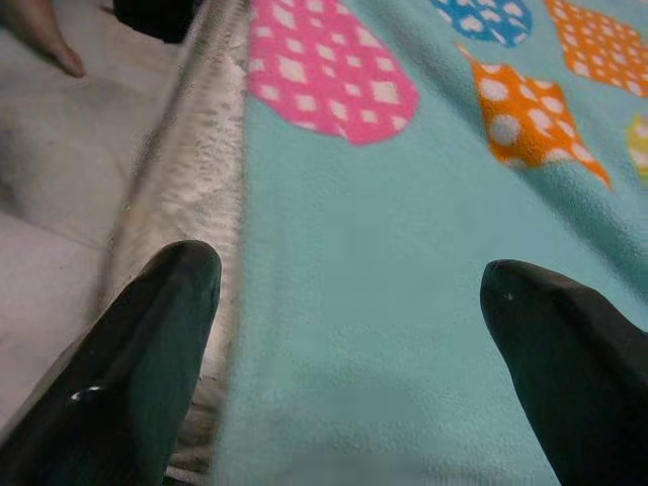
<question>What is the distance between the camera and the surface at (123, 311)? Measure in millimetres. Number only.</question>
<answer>67</answer>
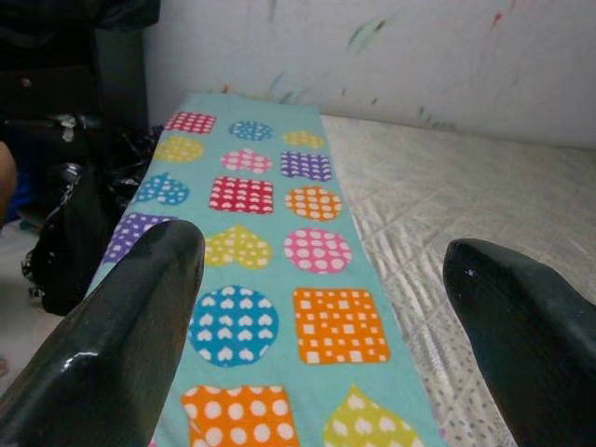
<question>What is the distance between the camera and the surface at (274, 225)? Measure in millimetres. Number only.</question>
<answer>733</answer>
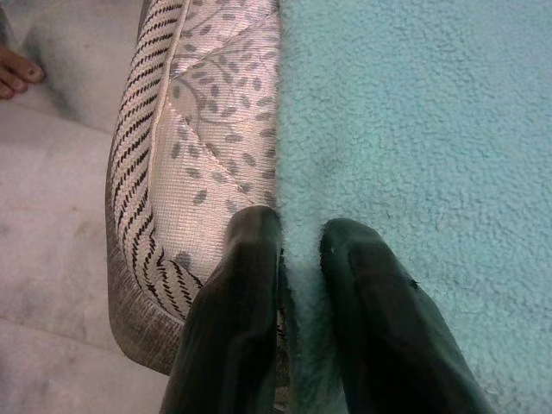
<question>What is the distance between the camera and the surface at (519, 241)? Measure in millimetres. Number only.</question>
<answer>96</answer>
